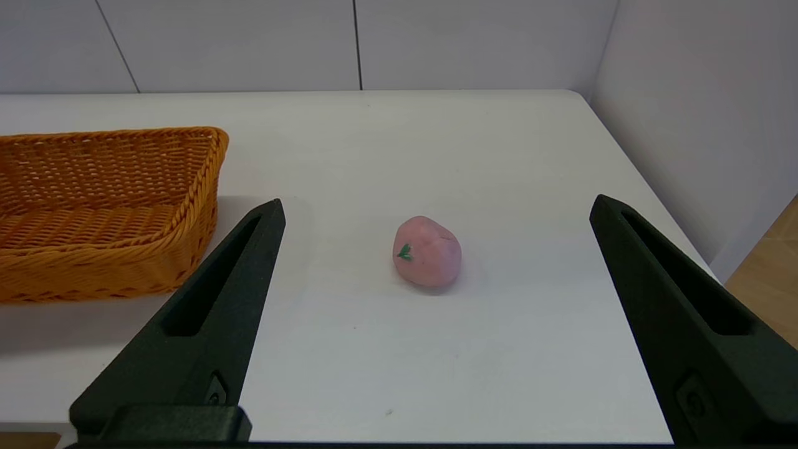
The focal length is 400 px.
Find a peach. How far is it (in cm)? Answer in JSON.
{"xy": [427, 251], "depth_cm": 30.7}
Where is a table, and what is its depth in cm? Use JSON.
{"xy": [436, 362], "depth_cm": 27.6}
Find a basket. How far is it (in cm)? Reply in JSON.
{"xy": [106, 212], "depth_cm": 41.1}
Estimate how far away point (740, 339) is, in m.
0.07
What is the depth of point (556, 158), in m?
0.48
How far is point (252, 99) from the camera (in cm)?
65.3
